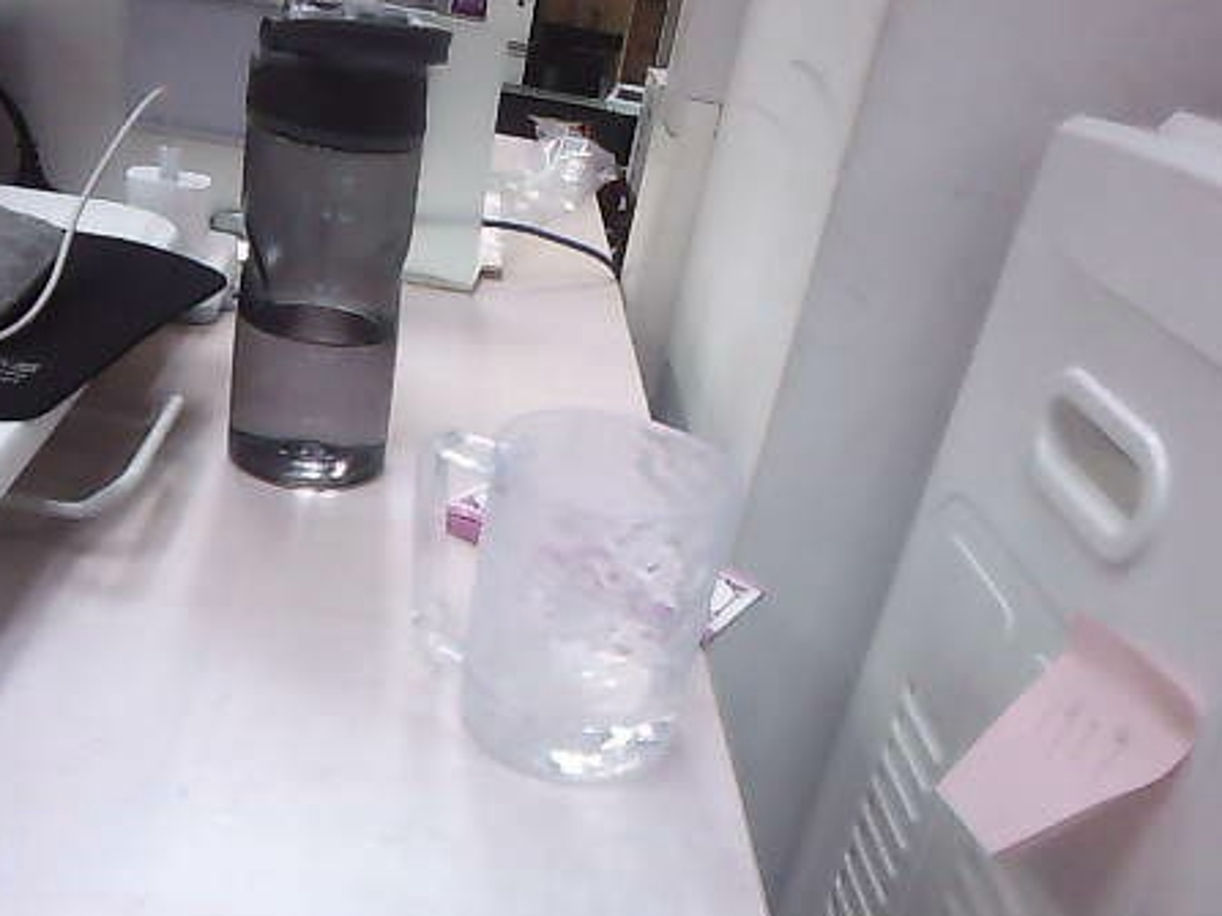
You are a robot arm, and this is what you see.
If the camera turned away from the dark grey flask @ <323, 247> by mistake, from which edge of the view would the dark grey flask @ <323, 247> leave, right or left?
left

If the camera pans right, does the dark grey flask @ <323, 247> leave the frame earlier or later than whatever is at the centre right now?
earlier

